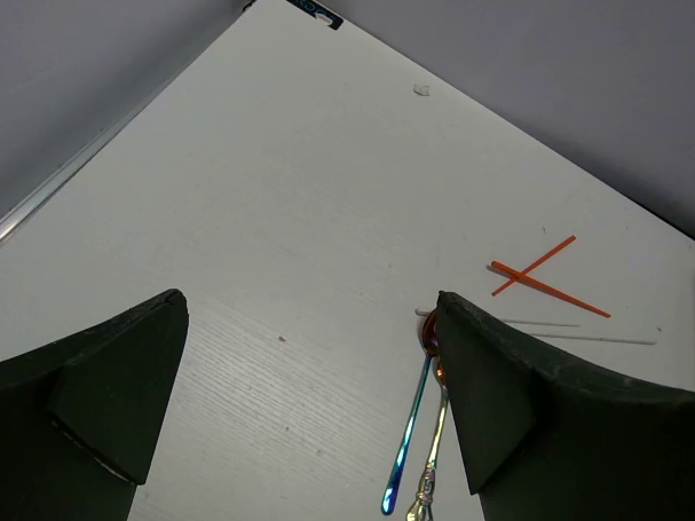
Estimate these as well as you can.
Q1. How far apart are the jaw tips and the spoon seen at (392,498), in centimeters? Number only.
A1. 32.5

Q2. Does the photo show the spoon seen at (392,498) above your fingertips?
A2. no

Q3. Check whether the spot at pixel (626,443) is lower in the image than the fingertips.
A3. yes

